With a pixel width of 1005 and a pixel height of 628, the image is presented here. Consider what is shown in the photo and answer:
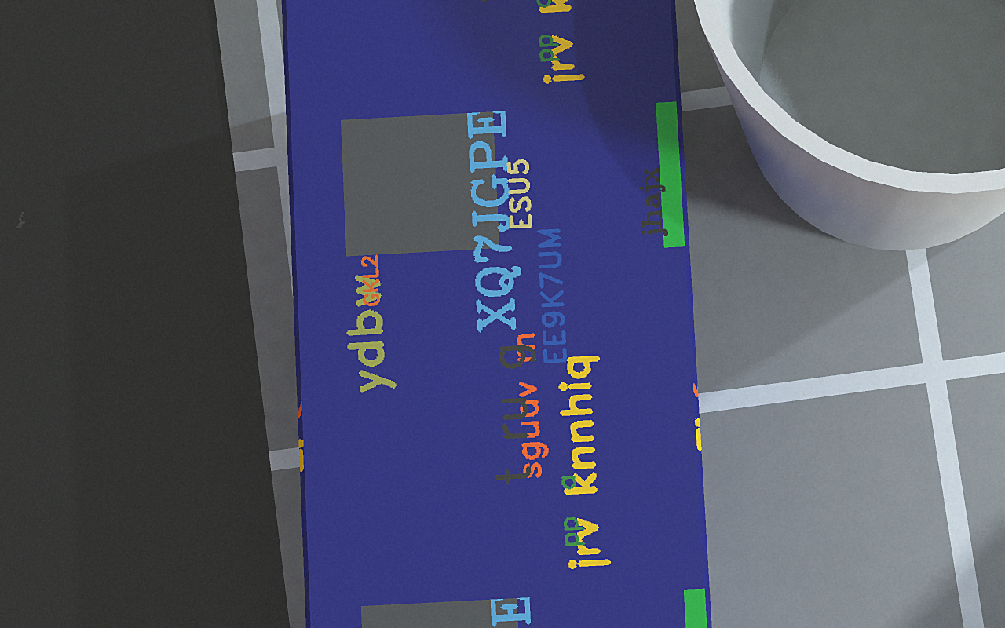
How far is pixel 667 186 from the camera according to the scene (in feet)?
1.96

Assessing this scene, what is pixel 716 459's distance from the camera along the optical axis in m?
0.67

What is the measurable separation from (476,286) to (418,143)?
26 millimetres

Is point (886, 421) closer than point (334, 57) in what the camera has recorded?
No

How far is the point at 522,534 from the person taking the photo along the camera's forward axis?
587 millimetres

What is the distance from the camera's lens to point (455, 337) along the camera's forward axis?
59.3 cm

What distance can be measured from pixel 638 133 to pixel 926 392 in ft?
0.32

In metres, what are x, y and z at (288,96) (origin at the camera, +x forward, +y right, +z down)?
(0.602, -0.035, -0.036)

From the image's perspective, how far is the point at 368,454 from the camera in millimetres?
591

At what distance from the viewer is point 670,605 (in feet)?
1.92

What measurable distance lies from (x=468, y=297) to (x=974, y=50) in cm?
12.9

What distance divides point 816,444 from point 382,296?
10.7 cm

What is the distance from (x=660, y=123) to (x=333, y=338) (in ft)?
0.21

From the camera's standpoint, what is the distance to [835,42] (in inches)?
26.55

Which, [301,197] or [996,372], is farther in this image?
[996,372]

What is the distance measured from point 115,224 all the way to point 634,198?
125 mm

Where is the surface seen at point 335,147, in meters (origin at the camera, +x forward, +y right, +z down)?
(0.600, -0.027, -0.027)

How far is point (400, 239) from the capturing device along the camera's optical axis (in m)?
0.60

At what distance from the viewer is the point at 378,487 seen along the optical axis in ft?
1.93

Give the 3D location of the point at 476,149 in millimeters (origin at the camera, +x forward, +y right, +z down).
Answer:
(599, -4, -27)

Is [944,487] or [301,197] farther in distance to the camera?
[944,487]
